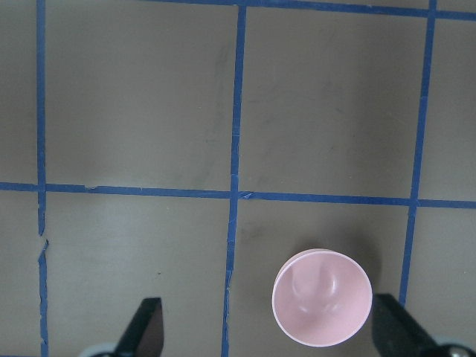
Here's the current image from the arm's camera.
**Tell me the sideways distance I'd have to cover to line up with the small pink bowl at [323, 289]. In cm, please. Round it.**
right: 10 cm

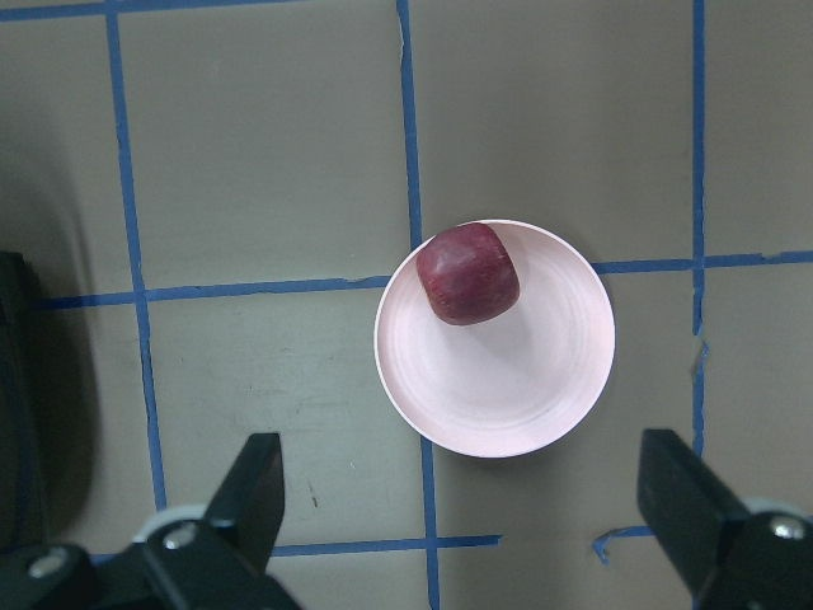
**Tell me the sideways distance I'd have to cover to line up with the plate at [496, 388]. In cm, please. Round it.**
right: 5 cm

